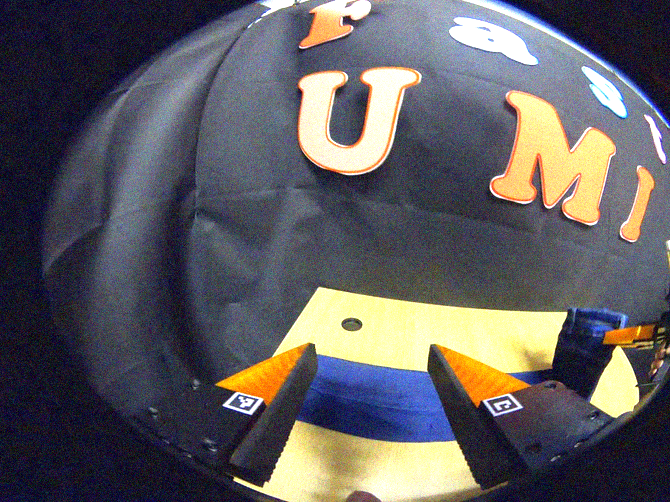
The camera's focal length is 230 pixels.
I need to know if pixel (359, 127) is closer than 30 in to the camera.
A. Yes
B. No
A. Yes
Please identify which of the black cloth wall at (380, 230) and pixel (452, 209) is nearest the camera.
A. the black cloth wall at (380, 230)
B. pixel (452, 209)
B. pixel (452, 209)
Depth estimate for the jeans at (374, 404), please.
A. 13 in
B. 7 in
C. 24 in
A. 13 in
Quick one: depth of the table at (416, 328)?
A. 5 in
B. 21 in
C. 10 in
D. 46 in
B. 21 in
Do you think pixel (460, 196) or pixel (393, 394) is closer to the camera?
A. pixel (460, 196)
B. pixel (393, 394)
B. pixel (393, 394)
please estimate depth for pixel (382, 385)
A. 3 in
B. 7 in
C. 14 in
C. 14 in
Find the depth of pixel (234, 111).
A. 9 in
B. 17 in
B. 17 in
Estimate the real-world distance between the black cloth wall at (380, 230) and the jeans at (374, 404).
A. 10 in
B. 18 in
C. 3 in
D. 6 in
B. 18 in
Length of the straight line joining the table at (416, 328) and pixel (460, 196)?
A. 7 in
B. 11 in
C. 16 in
C. 16 in
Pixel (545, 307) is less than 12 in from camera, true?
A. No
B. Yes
A. No
